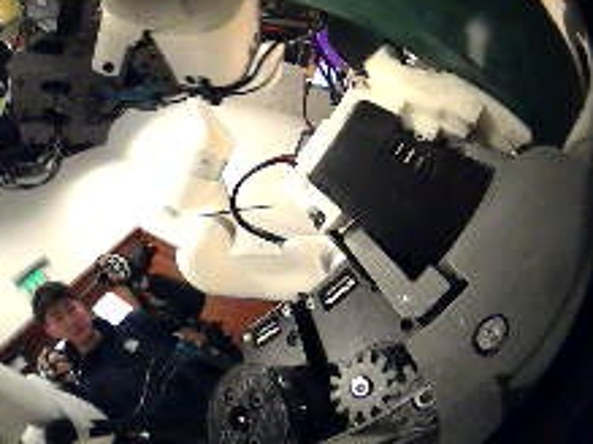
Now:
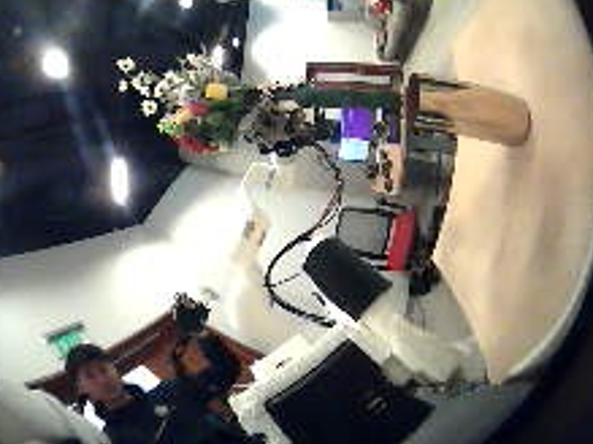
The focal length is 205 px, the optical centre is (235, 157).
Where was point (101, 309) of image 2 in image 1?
[62, 241]
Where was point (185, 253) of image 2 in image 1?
[143, 173]
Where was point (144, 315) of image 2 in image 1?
[106, 240]
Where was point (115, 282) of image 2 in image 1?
[73, 210]
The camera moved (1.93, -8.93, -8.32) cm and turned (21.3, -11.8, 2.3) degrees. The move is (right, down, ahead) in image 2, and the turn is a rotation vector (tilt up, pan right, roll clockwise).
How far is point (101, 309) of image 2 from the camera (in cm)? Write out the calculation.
In image 1: (62, 241)
Lens distortion: too large to triangulate
Depth ≈ 127.2 cm
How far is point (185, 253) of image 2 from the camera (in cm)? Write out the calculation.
In image 1: (143, 173)
Lens distortion: too large to triangulate
Depth ≈ 248.3 cm
